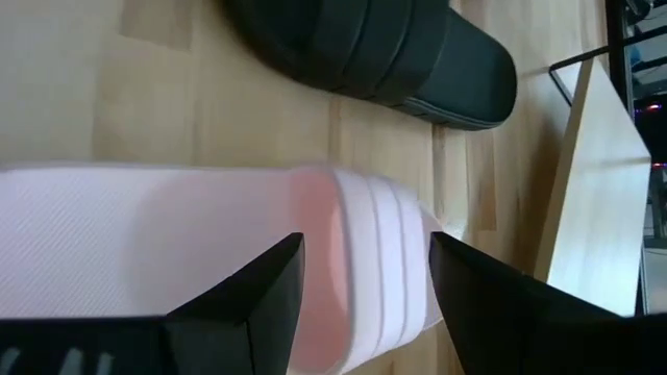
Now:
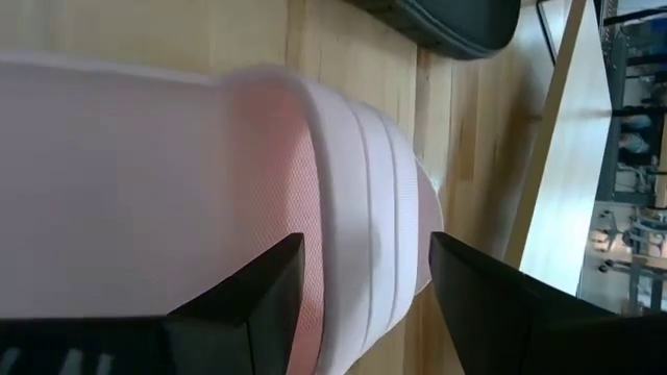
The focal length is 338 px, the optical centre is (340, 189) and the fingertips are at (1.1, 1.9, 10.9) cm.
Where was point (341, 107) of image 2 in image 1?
[361, 183]
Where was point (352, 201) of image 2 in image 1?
[366, 247]
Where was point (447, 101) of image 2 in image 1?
[463, 163]
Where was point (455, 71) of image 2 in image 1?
[468, 138]
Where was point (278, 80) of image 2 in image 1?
[319, 171]
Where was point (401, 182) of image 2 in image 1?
[408, 233]
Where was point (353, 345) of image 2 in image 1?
[366, 343]
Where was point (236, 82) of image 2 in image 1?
[293, 173]
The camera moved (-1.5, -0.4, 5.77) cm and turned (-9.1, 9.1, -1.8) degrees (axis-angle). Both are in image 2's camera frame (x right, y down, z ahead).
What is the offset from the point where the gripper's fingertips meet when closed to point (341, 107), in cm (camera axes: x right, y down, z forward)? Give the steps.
Match in image 1: (361, 183)
Lens distortion: small
Without the rotation = (361, 183) rotated by (9.1, -9.1, 1.8) degrees = (308, 128)
Disparity in x = 308 − 341 = -33 px
Pixels from centre = 308 − 340 = -32 px
Depth = (focal length × move right − pixels from centre × move ahead) ÷ disparity = (338 × (-1.5) − (-32) × 5.77) ÷ (-33) = (-507 − (-184.64)) ÷ (-33) = -322.36 ÷ (-33) = 9.8 cm
Right of the camera = (x − centre x) × depth ÷ focal length = (341 − 340) × 9.8 ÷ 338 = 0.0 cm
Down from the camera = (y − centre y) × depth ÷ focal length = (107 − 189) × 9.8 ÷ 338 = -2.4 cm
From the fingertips = (right, down, depth) − fingertips = (0.0, -2.4, 9.8) − (1.1, 1.9, 10.9) = (-1.1, -4.3, -1.1) cm
Would closing now pinch that exact spot? no
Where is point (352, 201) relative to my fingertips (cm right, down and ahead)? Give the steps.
Match in image 1: (366, 247)
Lens distortion: small
Without the rotation = (366, 247) rotated by (9.1, -9.1, 1.8) degrees = (311, 193)
Disparity in x = 311 − 352 = -41 px
Pixels from centre = 311 − 340 = -29 px
Depth = (focal length × move right − pixels from centre × move ahead) ÷ disparity = (338 × (-1.5) − (-29) × 5.77) ÷ (-41) = (-507 − (-167.33)) ÷ (-41) = -339.67 ÷ (-41) = 8.3 cm
Right of the camera = (x − centre x) × depth ÷ focal length = (352 − 340) × 8.3 ÷ 338 = 0.3 cm
Down from the camera = (y − centre y) × depth ÷ focal length = (201 − 189) × 8.3 ÷ 338 = 0.3 cm
From the fingertips = (right, down, depth) − fingertips = (0.3, 0.3, 8.3) − (1.1, 1.9, 10.9) = (-0.8, -1.6, -2.6) cm
Would closing now pinch that exact spot? no
